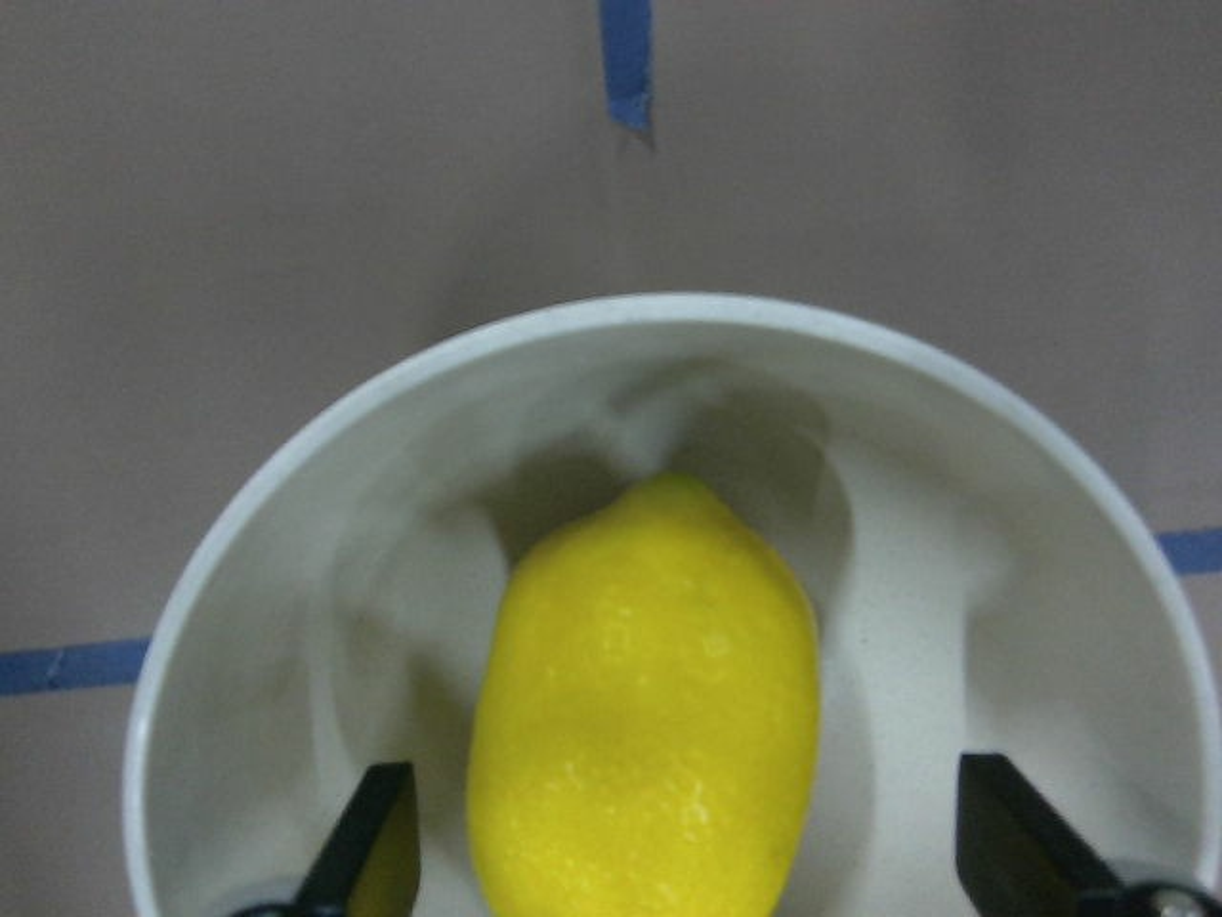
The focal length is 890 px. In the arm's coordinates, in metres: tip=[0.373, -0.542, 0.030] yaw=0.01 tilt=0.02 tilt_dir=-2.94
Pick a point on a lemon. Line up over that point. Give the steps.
Lemon: pixel (650, 717)
Spot straight below the gripper: (680, 778)
Offset right in the picture ≈ -0.006 m
Offset up in the picture ≈ 0.022 m
Picture right, in the arm's axes = (cos(yaw), sin(yaw)) = (cos(0.01), sin(0.01)) = (1.000, 0.010)
Picture up, in the arm's axes = (-sin(yaw), cos(yaw)) = (-0.010, 1.000)
Move = offset right * picture right + offset up * picture up = -0.006 * (1.000, 0.010) + 0.022 * (-0.010, 1.000) = (-0.006, 0.022) m
Goal = tip + move = (0.373, -0.542) + (-0.006, 0.022) = (0.367, -0.520) m
Length of the move = sqrt((-0.006)^2 + 0.022^2) = 0.023 m
Lined up already (within 0.02 m)? 0.023 >= 0.02, so no
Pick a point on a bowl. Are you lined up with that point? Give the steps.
Bowl: pixel (251, 574)
Spot straight below the gripper: (680, 778)
Offset right in the picture ≈ -0.062 m
Offset up in the picture ≈ 0.046 m
Picture right, in the arm's axes = (cos(yaw), sin(yaw)) = (cos(0.01), sin(0.01)) = (1.000, 0.010)
Picture up, in the arm's axes = (-sin(yaw), cos(yaw)) = (-0.010, 1.000)
Move = offset right * picture right + offset up * picture up = -0.062 * (1.000, 0.010) + 0.046 * (-0.010, 1.000) = (-0.062, 0.045) m
Goal = tip + move = (0.373, -0.542) + (-0.062, 0.045) = (0.311, -0.497) m
Length of the move = sqrt((-0.062)^2 + 0.045^2) = 0.077 m
Lined up (within 0.02 m)? 0.077 >= 0.02, so no
